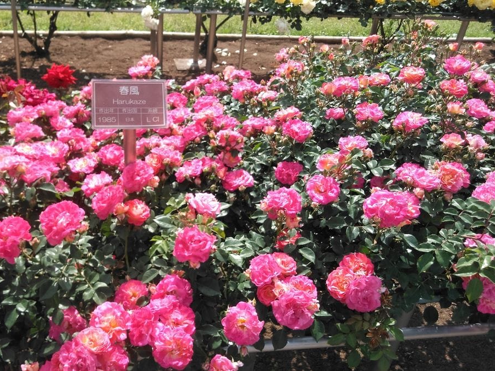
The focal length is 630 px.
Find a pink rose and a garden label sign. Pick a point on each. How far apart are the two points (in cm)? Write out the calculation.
Pink rose: at (391, 208), depth ≈ 122.5 cm
Garden label sign: at (128, 108), depth ≈ 136.4 cm
Offset across the image ≈ 56.3 cm
Depth offset = 136.4 - 122.5 = 13.9 cm
Distance = √(offset across the image² + depth offset²) = √(56.3² + 13.9²) = 58.0 cm
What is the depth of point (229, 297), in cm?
131.7
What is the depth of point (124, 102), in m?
1.36
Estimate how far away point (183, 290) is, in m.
1.20
